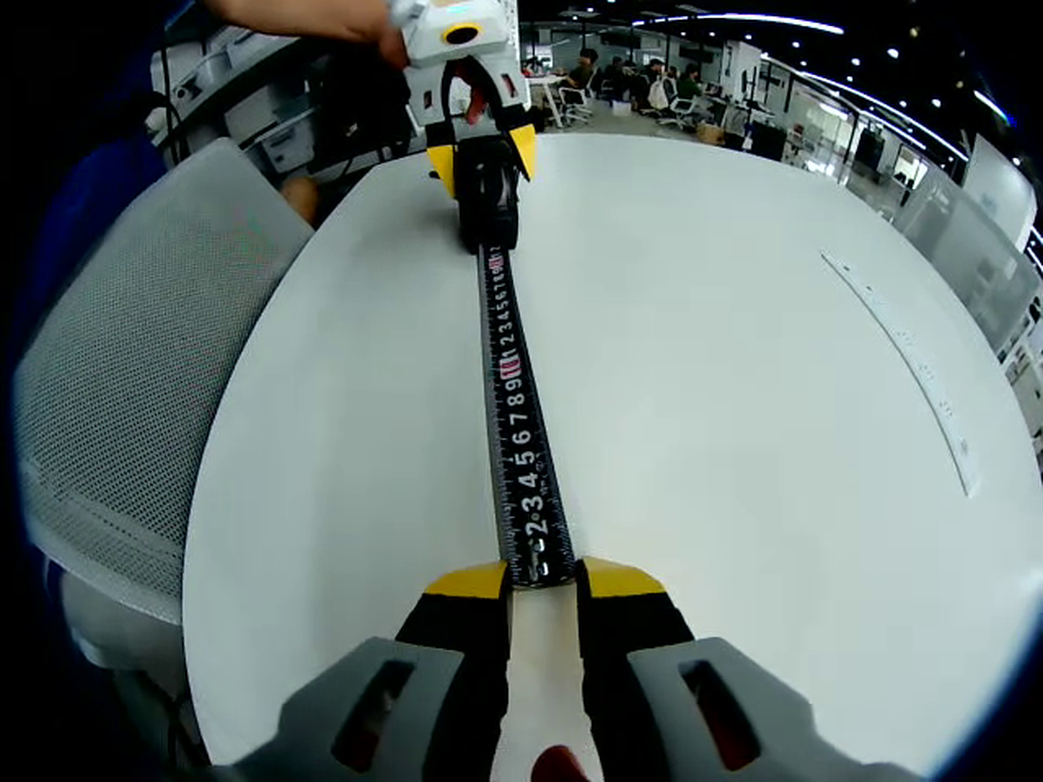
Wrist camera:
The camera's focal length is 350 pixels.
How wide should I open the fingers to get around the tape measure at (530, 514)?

0.9 inches

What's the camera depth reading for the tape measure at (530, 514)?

4.8 inches

